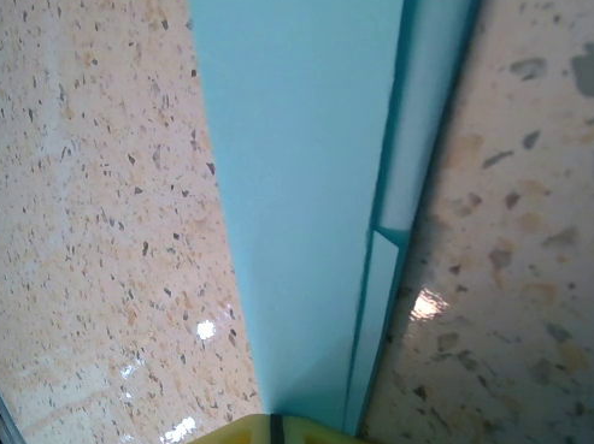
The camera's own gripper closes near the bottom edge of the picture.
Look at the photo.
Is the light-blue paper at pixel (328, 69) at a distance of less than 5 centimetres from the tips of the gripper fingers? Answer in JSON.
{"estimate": false}
